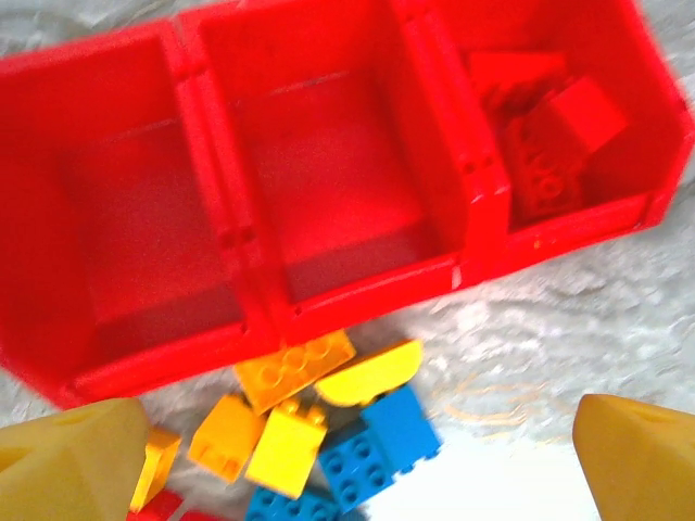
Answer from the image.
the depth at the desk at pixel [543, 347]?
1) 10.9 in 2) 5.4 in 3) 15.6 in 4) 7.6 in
1

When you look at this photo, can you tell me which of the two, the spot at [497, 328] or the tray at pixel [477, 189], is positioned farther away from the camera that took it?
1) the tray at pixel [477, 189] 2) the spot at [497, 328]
2

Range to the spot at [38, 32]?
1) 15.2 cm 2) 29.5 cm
2

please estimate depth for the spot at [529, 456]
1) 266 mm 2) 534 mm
1

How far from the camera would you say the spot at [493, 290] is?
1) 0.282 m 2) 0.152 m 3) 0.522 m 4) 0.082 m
1

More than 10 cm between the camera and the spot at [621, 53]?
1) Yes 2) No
1

